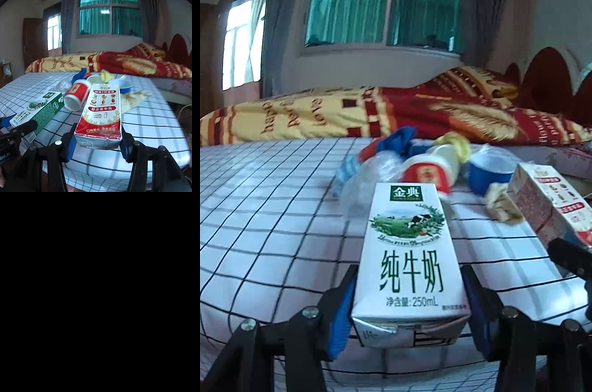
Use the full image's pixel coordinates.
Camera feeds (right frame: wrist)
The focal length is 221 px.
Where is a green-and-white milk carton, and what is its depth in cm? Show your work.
Location: (410, 252)
Edge pixels: (360, 265), (458, 265)
Apparent span = 458 − 360 = 98 px
Actual span ≈ 5.1 cm
Distance from the camera = focal length × actual span ÷ apparent span = 221 × 5.1 ÷ 98 = 11.5 cm
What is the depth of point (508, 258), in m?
0.218
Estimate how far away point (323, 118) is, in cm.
56.6
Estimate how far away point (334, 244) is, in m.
0.222
